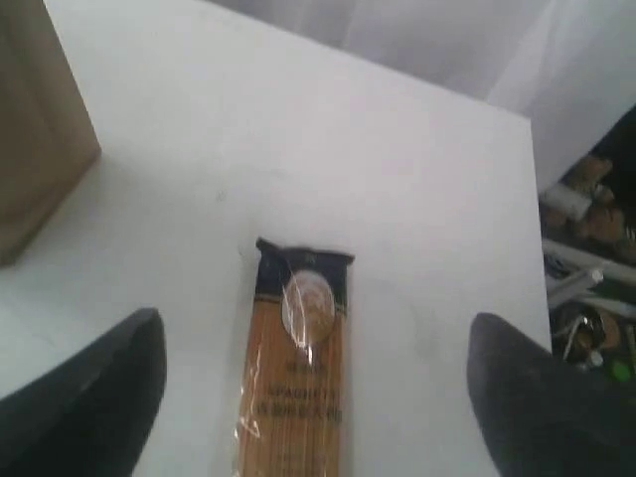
The Euclidean distance from the gripper fingertips to the brown paper bag near (50, 144) is 0.323 m.
